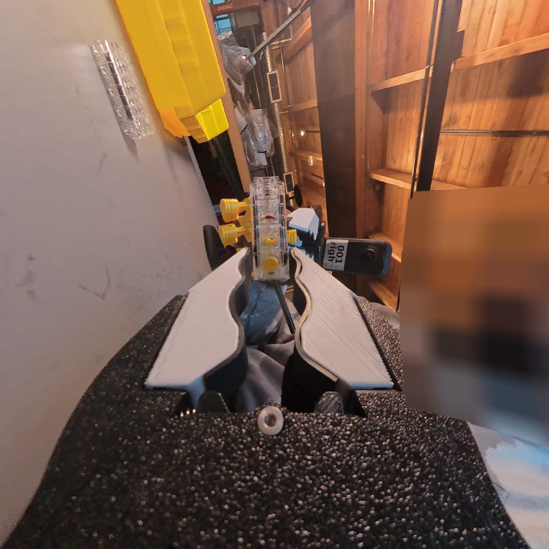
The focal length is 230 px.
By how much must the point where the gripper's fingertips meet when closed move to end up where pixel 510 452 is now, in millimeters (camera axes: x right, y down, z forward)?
(256, 207, 97)

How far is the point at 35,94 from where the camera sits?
0.350 feet

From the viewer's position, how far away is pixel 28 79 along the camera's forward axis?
0.105 meters

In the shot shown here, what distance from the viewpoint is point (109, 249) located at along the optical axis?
12.8 cm

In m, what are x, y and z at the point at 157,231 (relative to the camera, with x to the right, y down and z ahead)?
(-0.105, -0.039, 0.208)

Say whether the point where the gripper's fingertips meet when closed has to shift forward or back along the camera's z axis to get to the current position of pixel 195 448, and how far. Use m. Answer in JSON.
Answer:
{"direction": "back", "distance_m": 0.105}

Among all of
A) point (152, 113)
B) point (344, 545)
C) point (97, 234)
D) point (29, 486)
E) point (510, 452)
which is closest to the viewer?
point (344, 545)

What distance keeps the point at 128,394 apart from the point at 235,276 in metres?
0.059

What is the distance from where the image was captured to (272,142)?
0.752 metres

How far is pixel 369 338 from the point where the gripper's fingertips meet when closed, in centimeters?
8.9

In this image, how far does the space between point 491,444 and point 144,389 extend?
1.220ft

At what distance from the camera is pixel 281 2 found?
15.956 feet

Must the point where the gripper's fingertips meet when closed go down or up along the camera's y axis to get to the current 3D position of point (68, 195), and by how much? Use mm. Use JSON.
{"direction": "up", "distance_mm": 23}

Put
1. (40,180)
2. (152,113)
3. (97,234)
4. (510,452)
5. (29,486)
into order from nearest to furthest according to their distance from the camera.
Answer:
1. (29,486)
2. (40,180)
3. (97,234)
4. (510,452)
5. (152,113)

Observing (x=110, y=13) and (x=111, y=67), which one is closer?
(x=111, y=67)

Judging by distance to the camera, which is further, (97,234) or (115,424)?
(97,234)

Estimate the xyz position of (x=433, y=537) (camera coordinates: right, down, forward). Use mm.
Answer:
(26, 43, 38)

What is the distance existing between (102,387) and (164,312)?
0.099 ft

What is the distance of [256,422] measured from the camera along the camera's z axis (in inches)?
2.04

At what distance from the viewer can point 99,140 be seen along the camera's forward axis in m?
0.152

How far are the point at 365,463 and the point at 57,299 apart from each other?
0.111 meters

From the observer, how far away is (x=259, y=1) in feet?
15.546

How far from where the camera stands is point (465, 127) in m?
2.586

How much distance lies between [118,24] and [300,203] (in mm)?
4277

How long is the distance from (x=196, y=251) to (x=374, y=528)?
330 millimetres

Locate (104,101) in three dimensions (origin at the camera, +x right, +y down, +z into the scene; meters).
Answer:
(-0.130, -0.133, 0.177)

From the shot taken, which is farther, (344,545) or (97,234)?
(97,234)
